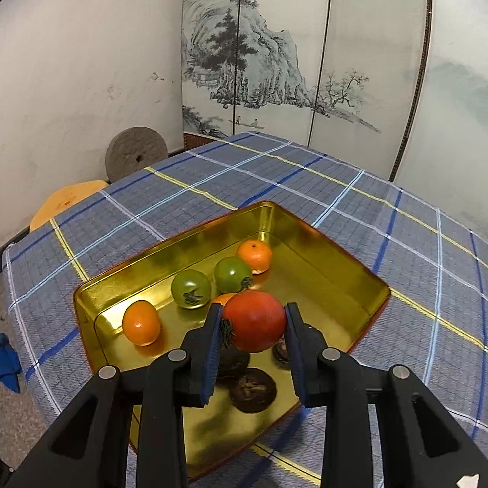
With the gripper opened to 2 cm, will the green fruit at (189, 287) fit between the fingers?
no
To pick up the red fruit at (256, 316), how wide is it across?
~2.7 cm
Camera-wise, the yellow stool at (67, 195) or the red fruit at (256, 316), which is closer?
the red fruit
